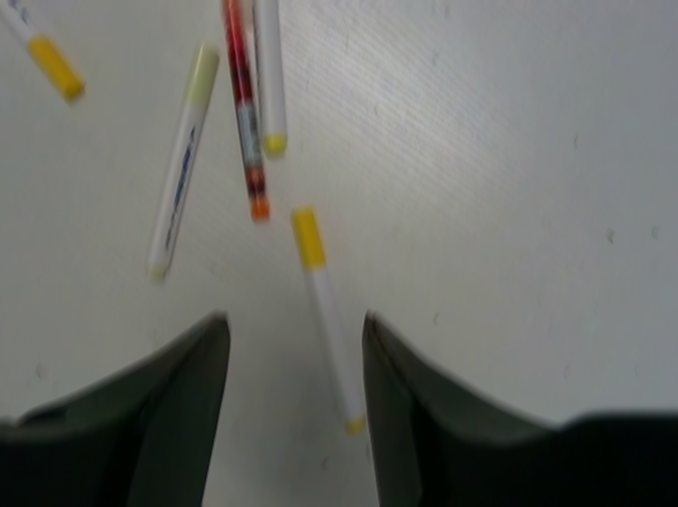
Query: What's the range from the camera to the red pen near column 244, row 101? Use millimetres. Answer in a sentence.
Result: The depth is 249mm.
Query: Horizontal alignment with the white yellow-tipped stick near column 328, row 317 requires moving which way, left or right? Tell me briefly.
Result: My answer: right.
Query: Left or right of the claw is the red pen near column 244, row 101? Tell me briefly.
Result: Hmm, left.
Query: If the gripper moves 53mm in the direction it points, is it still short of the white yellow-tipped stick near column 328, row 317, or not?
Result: yes
